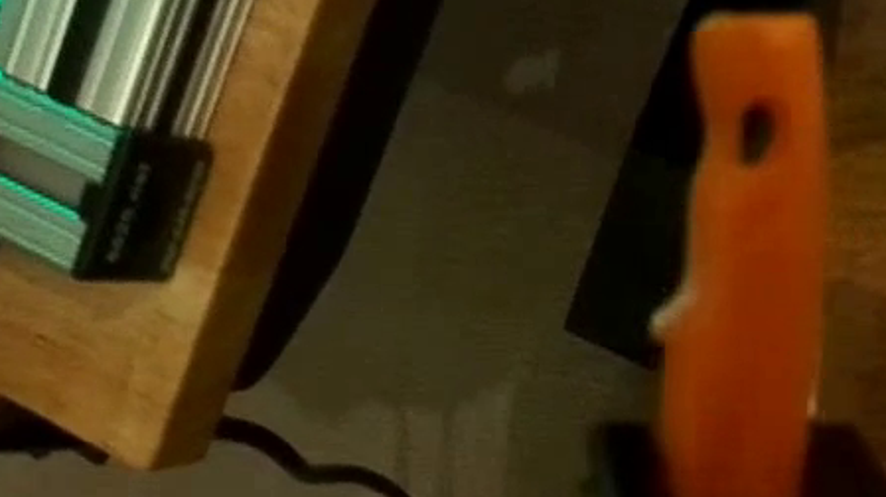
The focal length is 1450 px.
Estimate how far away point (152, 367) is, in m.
0.38
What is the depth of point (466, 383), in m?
1.14
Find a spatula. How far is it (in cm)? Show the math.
Location: (756, 292)
Edge pixels: (662, 352), (822, 358)
Size in the image = sqrt((822 - 662)^2 + (358 - 352)^2) = 160 px
Physical size: about 1.7 cm
Depth = focal length * physical size / size in the image = 1450 * 1.7 / 160 = 15.4 cm
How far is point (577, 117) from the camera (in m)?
1.09
